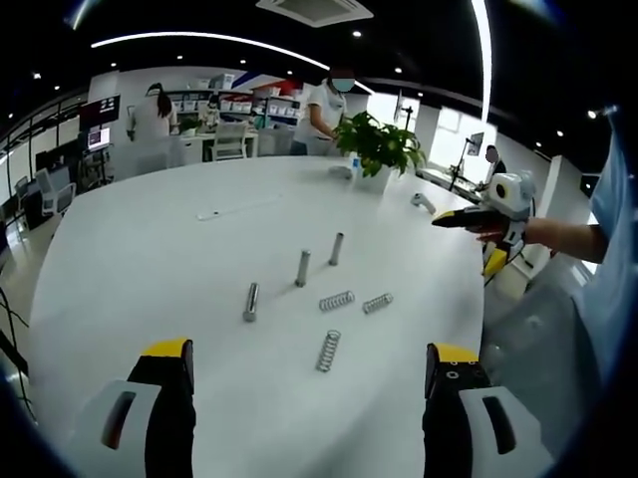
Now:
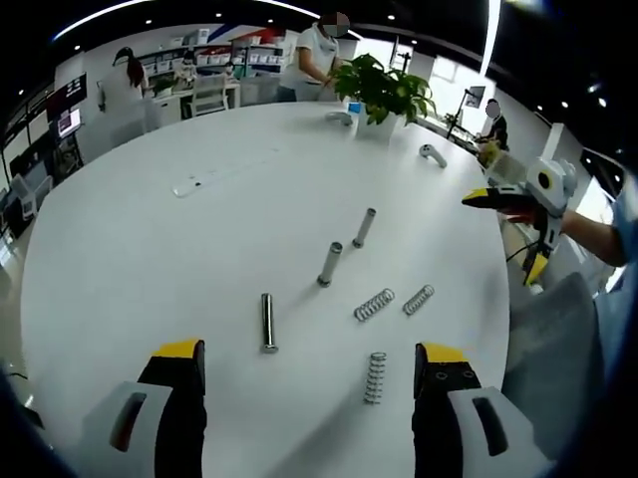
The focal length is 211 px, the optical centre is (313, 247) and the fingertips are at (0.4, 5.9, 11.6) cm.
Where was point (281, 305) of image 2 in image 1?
[265, 293]
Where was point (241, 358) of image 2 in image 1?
[226, 329]
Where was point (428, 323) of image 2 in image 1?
[384, 320]
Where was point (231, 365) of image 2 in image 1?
[217, 335]
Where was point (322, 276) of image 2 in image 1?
[298, 279]
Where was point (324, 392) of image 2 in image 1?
[286, 356]
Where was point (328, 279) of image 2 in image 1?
[303, 281]
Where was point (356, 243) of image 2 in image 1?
[331, 263]
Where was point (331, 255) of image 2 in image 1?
[303, 260]
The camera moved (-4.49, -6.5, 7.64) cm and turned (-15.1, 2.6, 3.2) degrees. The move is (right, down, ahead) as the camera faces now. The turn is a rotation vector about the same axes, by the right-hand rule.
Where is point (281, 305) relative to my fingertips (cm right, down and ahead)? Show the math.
Same point in image 1: (265, 293)
Lens distortion: small
With the camera's turn undone = (265, 293) rotated by (15.1, -2.6, -3.2) degrees = (257, 240)
Shift in y = 240 - 305 = -65 px
Pixels from centre = 240 - 247 = -7 px
Depth = (focal length * move down - pixels from centre * move ahead) / shift = (211 * (-6.5) - (-7) * 7.64) / (-65) = (-1371.5 - (-53.48)) / (-65) = -1318.02 / (-65) = 20.3 cm
Right of the camera: about -3.2 cm
Down from the camera: about 5.7 cm
Offset = (right, down, depth) - fingertips = (-3.2, 5.7, 20.3) - (0.4, 5.9, 11.6) = (-3.6, -0.2, 8.7) cm
Would closing now pinch that exact spot? no
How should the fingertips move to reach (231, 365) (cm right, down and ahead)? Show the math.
Same point in image 1: (217, 335)
Lens distortion: too large to triangulate
Depth by eye: about 15.5 cm
Right of the camera: about -7.3 cm
Down from the camera: about 10.5 cm
Offset = (right, down, depth) - fingertips = (-7.3, 10.5, 15.5) - (0.4, 5.9, 11.6) = (-7.7, 4.6, 3.9) cm
Would closing now pinch that exact spot? no
